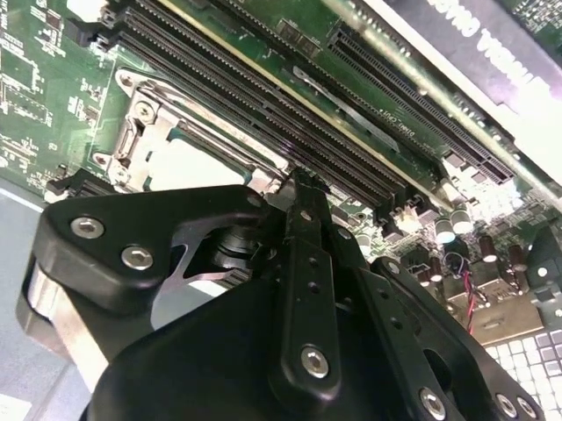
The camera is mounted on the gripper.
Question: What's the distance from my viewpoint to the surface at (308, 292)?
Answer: 7.9 cm from the camera.

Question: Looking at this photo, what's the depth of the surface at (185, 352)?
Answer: It's 6.1 cm away.

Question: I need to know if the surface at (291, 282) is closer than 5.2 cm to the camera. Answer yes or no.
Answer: No

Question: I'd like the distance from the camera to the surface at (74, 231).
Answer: 6.8 cm.

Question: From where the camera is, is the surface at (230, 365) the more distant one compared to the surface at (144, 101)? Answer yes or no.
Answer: No

